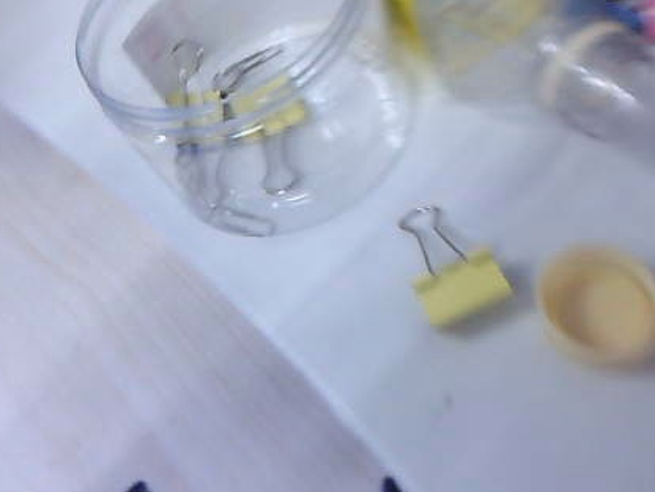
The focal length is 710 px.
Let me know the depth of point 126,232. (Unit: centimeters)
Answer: about 35.7 cm
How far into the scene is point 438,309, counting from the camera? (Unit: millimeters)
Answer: about 209 mm
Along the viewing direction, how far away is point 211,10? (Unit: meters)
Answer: about 0.278 m
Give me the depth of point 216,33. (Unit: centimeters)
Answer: about 28.9 cm
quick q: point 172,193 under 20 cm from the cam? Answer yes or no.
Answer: no
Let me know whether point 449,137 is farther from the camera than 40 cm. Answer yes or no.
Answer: no
